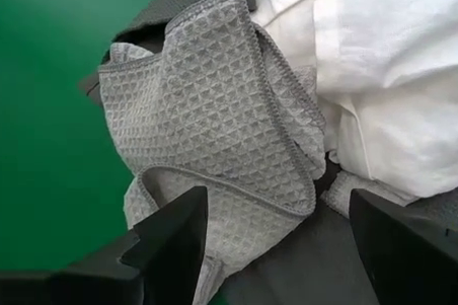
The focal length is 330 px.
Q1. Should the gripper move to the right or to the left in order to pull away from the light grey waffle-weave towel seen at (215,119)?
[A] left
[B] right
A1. [B] right

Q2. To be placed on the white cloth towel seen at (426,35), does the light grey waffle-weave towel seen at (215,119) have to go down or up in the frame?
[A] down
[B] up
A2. [B] up

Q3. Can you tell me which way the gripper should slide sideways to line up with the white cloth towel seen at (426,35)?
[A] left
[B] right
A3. [B] right

